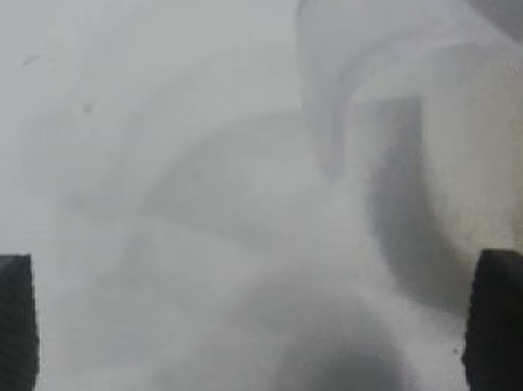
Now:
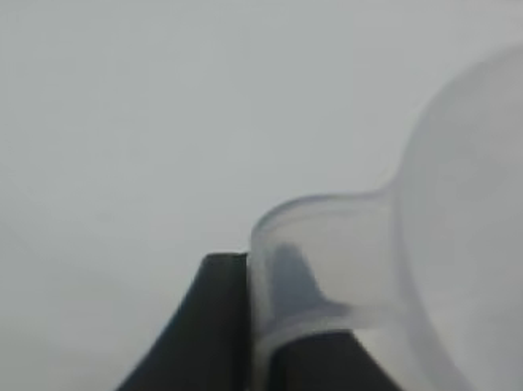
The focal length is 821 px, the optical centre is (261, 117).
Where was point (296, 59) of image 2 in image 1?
out of view
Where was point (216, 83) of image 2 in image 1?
out of view
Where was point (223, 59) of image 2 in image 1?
out of view
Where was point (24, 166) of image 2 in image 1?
out of view
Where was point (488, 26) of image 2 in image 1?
out of view
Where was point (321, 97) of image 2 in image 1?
out of view
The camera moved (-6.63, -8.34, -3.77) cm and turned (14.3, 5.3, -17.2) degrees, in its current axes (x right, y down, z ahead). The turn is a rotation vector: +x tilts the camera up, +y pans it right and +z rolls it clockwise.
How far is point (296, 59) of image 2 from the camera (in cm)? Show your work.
Same point in image 1: out of view, so can't triangulate
Estimated depth ≈ 40.5 cm
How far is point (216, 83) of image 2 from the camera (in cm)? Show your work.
Same point in image 1: out of view, so can't triangulate
Estimated depth ≈ 37.9 cm
